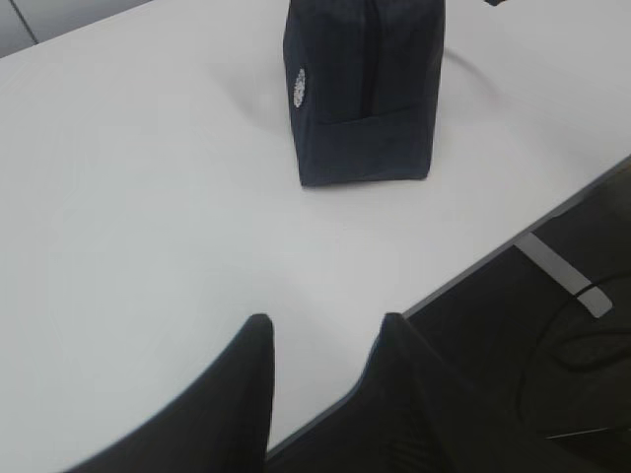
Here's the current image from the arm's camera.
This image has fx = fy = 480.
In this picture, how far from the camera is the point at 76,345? 39.4 cm or so.
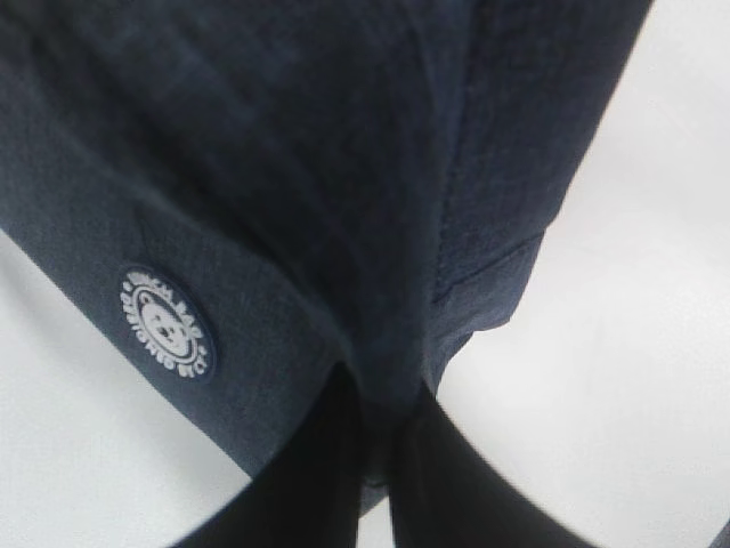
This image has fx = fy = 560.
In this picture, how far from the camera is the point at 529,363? 28.6 cm or so.
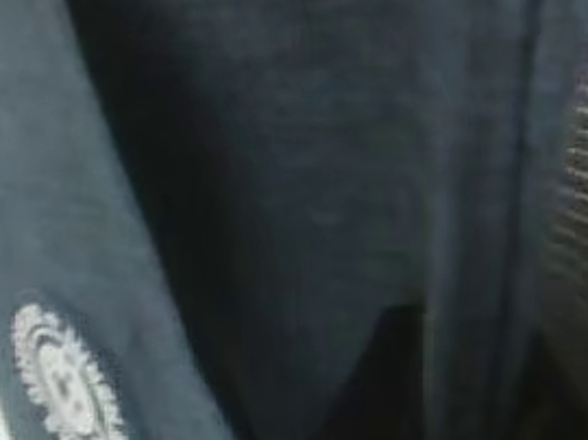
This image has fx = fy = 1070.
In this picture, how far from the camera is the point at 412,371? 10.2 cm or so.
